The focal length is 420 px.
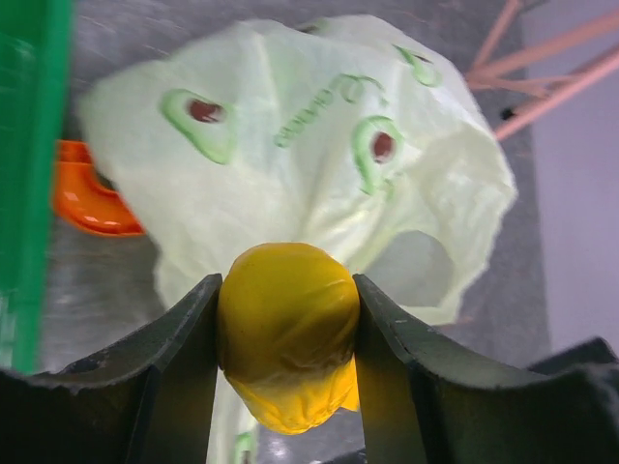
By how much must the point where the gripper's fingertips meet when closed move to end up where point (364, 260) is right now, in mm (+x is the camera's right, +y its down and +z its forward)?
(60, 9, 256)

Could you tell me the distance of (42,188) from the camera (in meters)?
0.221

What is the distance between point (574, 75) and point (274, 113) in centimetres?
35.3

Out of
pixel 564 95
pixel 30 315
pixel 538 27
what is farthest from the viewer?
pixel 538 27

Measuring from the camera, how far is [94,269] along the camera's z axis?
0.286 metres

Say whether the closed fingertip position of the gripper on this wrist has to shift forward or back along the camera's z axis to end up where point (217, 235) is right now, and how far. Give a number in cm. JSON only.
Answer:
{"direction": "forward", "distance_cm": 8.8}

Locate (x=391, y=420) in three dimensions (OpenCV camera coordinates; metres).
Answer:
(0.017, 0.040, 0.088)

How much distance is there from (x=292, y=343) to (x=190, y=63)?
23.6cm

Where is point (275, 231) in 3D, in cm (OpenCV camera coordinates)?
(-2.2, 0.0, 27.1)

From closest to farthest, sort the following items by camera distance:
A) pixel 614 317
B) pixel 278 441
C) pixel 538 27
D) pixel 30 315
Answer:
pixel 30 315 → pixel 278 441 → pixel 614 317 → pixel 538 27

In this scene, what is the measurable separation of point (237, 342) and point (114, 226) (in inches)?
8.26

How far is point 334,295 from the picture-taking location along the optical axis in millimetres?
116

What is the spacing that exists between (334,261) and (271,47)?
21.9 cm

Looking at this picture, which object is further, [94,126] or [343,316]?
[94,126]

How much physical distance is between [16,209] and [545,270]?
762 mm

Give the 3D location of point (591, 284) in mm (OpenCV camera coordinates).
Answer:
(464, 87, 702)

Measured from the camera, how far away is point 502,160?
1.181 feet

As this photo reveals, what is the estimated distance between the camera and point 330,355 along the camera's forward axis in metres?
0.117

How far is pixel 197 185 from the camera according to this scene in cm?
23.0

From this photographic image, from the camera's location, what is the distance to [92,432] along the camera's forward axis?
0.051m

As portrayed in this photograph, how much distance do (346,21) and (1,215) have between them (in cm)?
30.6

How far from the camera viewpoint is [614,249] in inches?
26.80

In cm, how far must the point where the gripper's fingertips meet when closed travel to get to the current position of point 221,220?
10.2

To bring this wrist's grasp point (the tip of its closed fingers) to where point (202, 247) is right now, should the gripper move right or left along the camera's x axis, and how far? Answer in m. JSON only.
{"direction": "left", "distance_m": 0.053}

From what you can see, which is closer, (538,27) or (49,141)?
(49,141)

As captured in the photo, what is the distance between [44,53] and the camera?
0.234m

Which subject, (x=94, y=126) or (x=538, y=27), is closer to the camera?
(x=94, y=126)
